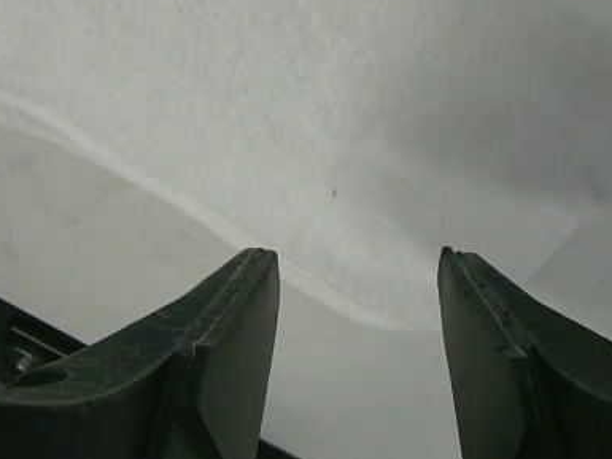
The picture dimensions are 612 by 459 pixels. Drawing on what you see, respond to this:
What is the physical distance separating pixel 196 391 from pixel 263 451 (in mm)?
322

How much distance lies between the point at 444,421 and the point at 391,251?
11.3 centimetres

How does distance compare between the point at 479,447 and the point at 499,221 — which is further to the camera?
the point at 499,221

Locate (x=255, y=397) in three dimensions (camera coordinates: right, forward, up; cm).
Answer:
(-1.0, 13.0, -3.4)

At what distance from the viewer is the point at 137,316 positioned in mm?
319

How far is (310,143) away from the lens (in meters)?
0.187

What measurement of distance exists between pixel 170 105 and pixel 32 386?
137mm

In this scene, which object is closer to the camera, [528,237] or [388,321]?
[528,237]

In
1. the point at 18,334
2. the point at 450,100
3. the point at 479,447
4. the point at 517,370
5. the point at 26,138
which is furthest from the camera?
the point at 18,334

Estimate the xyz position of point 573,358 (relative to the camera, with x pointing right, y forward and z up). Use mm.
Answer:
(34, 79, -16)

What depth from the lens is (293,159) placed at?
0.195m

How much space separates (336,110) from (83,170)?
11.6cm

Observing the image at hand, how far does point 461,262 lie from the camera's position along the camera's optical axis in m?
0.127

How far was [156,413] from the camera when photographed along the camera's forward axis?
6.9 cm

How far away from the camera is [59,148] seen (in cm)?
23.8

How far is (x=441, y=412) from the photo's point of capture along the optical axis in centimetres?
28.0

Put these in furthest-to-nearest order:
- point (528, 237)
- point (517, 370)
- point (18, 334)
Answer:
1. point (18, 334)
2. point (528, 237)
3. point (517, 370)

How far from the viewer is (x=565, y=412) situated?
0.201 feet

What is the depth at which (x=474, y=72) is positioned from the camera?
148 millimetres

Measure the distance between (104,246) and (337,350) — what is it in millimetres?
110

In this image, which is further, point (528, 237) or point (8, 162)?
point (8, 162)

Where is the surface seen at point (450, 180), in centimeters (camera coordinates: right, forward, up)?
(4.2, 17.7, 1.4)

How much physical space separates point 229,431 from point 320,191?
0.107m
